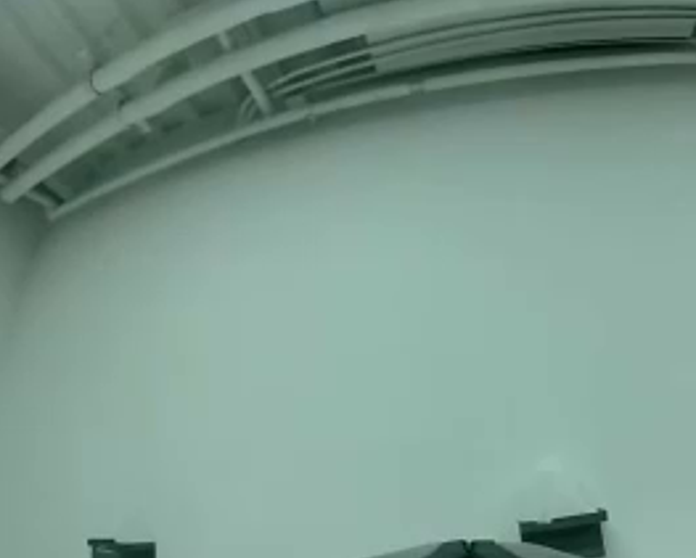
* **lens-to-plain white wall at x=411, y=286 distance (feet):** 3.9
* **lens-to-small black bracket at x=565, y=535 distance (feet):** 2.2
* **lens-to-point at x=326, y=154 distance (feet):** 5.6
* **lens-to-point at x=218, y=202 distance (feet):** 6.0
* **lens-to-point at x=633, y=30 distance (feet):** 4.3
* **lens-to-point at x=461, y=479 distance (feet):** 2.8
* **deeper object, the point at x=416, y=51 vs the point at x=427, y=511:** point at x=416, y=51
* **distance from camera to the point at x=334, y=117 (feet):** 6.0
